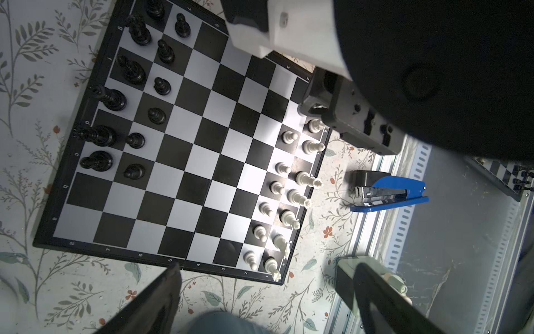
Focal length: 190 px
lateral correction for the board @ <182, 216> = Left by 9.8 cm
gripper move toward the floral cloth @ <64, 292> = Left by 22.3 cm, down by 12.1 cm, forward by 6.8 cm
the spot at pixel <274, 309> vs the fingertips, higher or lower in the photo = Lower
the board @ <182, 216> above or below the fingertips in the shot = Above
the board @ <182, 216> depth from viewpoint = 22.3 cm
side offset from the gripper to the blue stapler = Right by 19.8 cm
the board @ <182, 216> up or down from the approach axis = Down
